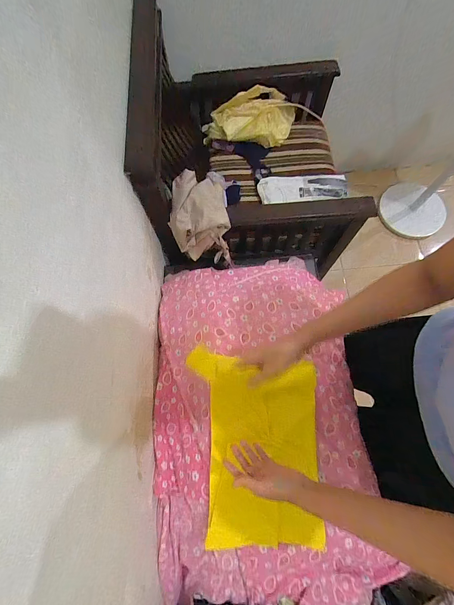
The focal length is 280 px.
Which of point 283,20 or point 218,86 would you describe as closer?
point 283,20

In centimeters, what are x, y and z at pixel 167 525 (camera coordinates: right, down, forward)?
(-14.0, 52.2, 62.6)

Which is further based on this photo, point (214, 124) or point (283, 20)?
point (214, 124)

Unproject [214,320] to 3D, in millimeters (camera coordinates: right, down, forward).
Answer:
(-32, 45, 677)

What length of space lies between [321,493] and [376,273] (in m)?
1.282

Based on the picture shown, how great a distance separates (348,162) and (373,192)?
20.4 centimetres

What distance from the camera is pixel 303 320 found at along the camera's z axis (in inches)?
26.31

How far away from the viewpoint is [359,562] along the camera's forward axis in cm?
54.7

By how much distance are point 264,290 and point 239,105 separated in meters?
0.733

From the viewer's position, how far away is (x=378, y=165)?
1.432 m

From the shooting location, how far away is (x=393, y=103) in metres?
1.160

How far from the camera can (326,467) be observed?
22.48 inches

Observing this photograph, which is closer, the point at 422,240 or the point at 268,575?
the point at 268,575

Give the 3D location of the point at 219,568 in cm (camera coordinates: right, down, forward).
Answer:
(-1.6, 53.7, 54.0)

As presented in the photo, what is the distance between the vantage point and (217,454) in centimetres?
56.8

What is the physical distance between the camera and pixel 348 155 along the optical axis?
1.351 meters

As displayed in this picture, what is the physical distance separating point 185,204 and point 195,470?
0.658 meters

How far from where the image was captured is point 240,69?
0.991 metres

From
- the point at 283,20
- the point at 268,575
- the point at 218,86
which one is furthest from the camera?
the point at 218,86

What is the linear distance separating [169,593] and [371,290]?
78.2 centimetres

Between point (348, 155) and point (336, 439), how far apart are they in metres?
1.293

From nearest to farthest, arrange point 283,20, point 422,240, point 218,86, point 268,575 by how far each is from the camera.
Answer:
1. point 268,575
2. point 283,20
3. point 218,86
4. point 422,240

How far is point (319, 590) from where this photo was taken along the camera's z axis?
0.553 metres
